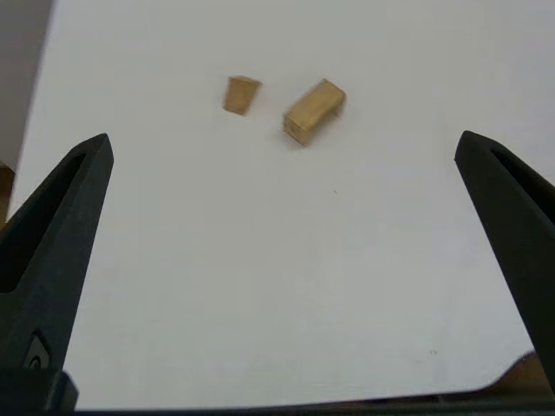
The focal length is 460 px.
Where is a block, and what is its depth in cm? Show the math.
Location: (321, 104)
Edge pixels: (289, 135), (338, 88)
Size in the image = √((338 − 289)² + (135 − 88)²) = 68 px
Real size ≈ 6.6 cm
Distance = focal length × real size / size in the image = 460 × 6.6 / 68 = 44.6 cm
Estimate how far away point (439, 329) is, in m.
0.36
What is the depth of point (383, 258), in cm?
39.1
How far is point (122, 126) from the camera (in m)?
0.48
